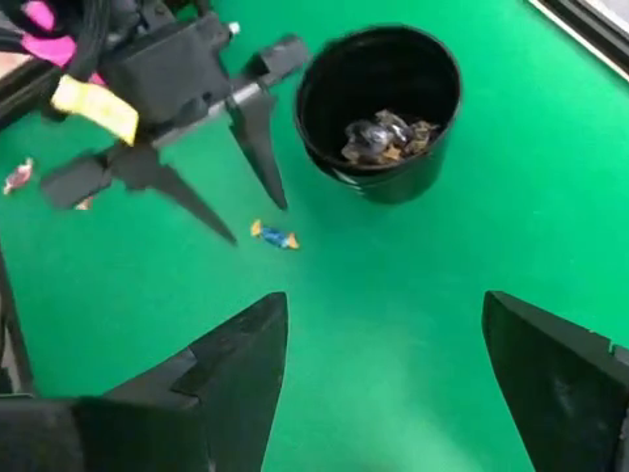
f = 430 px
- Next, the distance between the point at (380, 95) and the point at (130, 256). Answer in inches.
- It's about 14in.
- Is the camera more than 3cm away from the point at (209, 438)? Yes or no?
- Yes
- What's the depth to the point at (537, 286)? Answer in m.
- It's roughly 0.38m from the lens.
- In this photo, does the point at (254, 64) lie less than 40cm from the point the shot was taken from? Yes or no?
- Yes
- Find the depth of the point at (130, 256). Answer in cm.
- The depth is 53cm.
